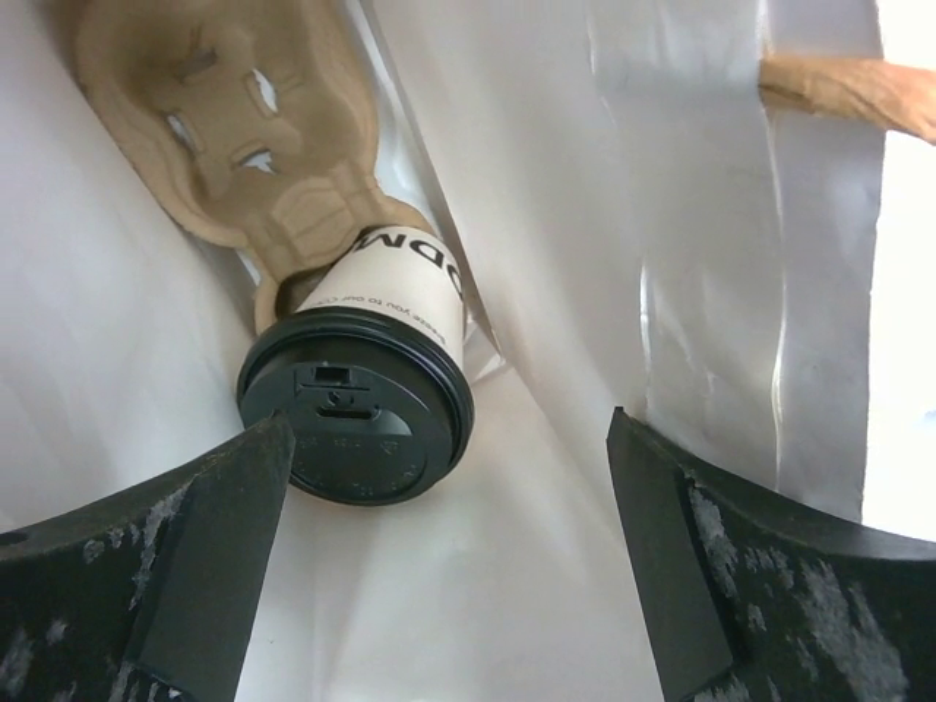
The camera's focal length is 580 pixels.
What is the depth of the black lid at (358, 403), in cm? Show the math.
Real span ≈ 8.2 cm
Opposite edges: (287, 318), (428, 488)
Apparent span = √((428 - 287)² + (488 - 318)²) = 221 px
Distance from the camera = focal length × real span / apparent span = 580 × 8.2 / 221 = 21.5 cm
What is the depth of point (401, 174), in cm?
28.3
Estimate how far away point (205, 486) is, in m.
0.10
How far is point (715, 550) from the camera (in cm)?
8.5
